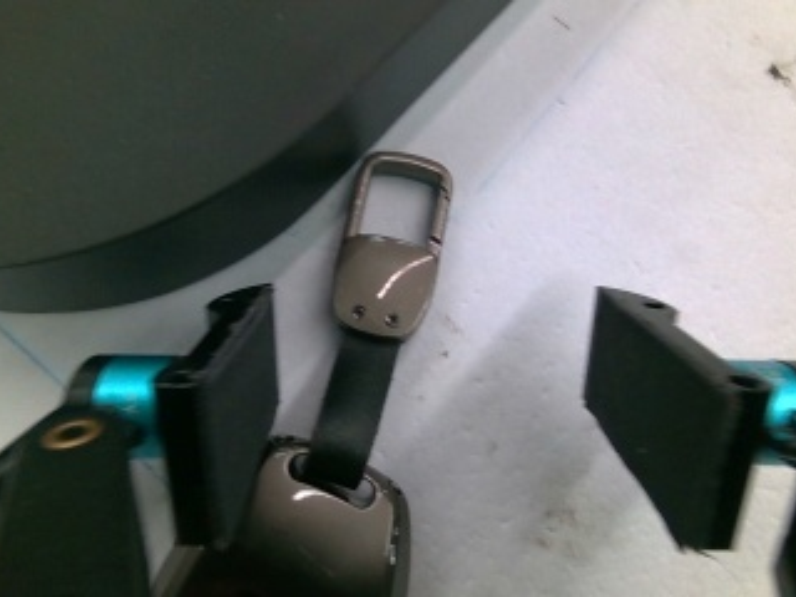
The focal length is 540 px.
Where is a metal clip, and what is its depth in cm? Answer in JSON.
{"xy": [386, 267], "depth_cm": 11.1}
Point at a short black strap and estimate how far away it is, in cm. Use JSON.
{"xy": [356, 391], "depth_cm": 9.9}
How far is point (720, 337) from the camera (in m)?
0.12
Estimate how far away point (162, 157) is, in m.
0.12
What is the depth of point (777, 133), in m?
0.14
